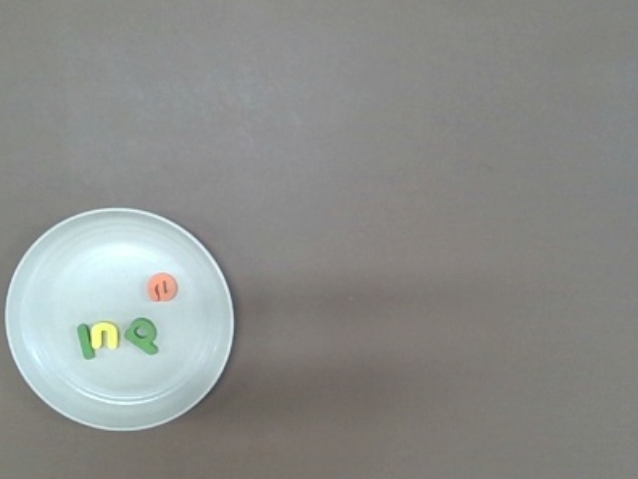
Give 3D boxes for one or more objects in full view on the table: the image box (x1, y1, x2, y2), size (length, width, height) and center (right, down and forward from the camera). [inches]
- white plate: [5, 208, 234, 431]; [7.6, 7.6, 0.7]; [-6.9, 2.8, 21.2] in

